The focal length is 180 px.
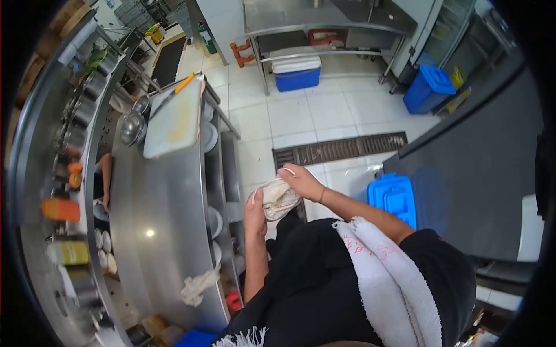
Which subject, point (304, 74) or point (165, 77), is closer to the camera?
point (304, 74)

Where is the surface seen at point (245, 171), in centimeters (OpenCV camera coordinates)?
(-27.2, -3.3, 153.8)

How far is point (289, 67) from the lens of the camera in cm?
130.7

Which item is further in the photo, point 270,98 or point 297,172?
point 270,98

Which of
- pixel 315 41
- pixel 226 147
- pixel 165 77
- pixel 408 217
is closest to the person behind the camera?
pixel 408 217

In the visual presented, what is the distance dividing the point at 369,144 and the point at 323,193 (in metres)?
1.332

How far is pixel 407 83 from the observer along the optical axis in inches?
51.74

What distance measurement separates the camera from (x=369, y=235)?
0.221m

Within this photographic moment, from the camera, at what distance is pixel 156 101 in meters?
0.778

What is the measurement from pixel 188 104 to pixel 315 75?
1.217 m

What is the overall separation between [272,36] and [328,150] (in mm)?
1335

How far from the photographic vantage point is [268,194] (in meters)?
0.508

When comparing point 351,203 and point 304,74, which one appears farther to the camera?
point 304,74

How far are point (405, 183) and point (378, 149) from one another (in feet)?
2.425

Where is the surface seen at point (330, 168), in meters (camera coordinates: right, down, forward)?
(0.464, -0.057, 1.489)

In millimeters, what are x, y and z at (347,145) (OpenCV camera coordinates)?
(639, -272, 1513)

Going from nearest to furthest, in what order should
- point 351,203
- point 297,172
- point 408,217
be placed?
point 351,203 → point 297,172 → point 408,217

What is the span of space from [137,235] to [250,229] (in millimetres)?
718

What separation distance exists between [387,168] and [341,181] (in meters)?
0.428

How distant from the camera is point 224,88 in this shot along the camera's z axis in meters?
1.804

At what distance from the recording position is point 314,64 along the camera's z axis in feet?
4.209

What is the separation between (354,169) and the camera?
1446 millimetres

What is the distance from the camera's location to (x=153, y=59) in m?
2.112
